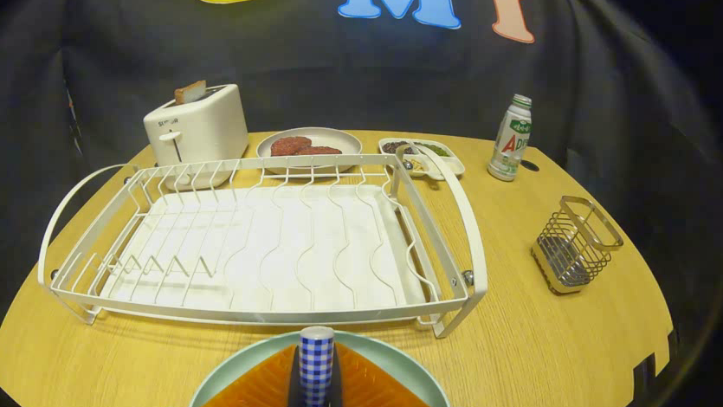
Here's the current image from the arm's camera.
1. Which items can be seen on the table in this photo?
toaster with bread, dish rack, plates of food, bottle, wire basket
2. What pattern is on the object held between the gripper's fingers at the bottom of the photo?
blue and white checks
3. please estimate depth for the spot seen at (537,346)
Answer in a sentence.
The spot seen at (537,346) sits 212 millimeters from the camera.
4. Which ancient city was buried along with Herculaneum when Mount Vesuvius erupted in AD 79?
The city of Pompeii was buried in that eruption.
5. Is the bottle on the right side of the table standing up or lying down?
The bottle is standing upright.
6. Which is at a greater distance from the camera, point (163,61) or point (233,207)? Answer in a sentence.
Of point (163,61) and point (233,207), the one farther from the camera is point (163,61).
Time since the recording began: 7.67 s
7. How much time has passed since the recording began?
7.67 s
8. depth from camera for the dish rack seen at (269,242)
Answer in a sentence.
The depth of the dish rack seen at (269,242) is 325 millimeters.
